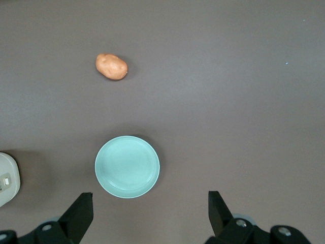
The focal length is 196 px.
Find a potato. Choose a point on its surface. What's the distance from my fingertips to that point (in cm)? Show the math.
Where the fingertips would meet: pixel (152, 189), depth ~ 15.5 cm
Potato: pixel (112, 66), depth ~ 54.3 cm
Forward = object depth - fingertip depth = 54.3 - 15.5 = 38.8 cm
Right of the fingertips ~ -13.6 cm
Down from the fingertips ~ -20.8 cm
Distance = sqrt(forward**2 + right**2 + down**2) = sqrt(38.8**2 + (-13.6)**2 + (-20.8)**2) = 46.1 cm
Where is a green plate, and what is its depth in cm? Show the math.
Location: (126, 166)
Edge pixels: (104, 144), (149, 189)
Span in pixels = sqrt((149 - 104)**2 + (189 - 144)**2) = 64 px
True span ~ 19.9 cm
Distance = focal length * true span / span in pixels = 196 * 19.9 / 64 = 60.9 cm
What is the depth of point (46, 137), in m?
0.607
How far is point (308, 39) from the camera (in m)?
0.610
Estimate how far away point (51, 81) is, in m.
0.591
